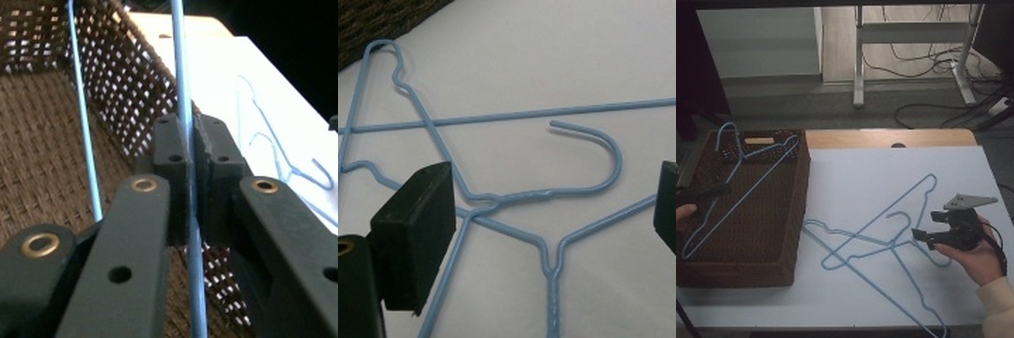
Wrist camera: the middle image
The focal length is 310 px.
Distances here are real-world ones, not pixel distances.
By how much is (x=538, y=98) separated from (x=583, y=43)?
0.242ft

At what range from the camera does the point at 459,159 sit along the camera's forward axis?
224mm

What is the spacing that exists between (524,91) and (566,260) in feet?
0.456

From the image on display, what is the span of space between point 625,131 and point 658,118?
0.025m

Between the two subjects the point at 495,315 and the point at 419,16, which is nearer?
the point at 495,315

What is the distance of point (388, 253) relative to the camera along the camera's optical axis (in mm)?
69

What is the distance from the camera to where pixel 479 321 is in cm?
16.3

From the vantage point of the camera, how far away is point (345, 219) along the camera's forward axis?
0.215 m

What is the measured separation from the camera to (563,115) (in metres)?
0.227

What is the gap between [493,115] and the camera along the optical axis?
237 mm

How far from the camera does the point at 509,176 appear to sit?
8.17 inches

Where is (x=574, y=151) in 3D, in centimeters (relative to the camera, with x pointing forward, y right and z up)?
(20.8, 4.6, 1.2)

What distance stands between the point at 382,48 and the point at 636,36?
245mm

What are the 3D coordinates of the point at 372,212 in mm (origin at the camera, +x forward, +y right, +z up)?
(214, -90, -29)

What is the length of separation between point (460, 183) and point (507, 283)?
0.240 feet

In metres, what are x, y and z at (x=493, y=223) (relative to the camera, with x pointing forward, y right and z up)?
(0.189, -0.008, -0.033)

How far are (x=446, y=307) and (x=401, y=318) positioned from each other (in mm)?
26

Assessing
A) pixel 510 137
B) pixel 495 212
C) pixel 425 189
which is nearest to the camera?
pixel 425 189

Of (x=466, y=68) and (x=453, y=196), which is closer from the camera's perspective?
(x=453, y=196)

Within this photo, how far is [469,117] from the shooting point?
241 mm

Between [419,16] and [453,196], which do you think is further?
[419,16]

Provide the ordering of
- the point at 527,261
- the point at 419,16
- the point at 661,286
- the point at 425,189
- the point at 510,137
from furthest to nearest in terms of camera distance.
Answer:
the point at 419,16
the point at 510,137
the point at 527,261
the point at 661,286
the point at 425,189

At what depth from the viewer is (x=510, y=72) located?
10.36 inches
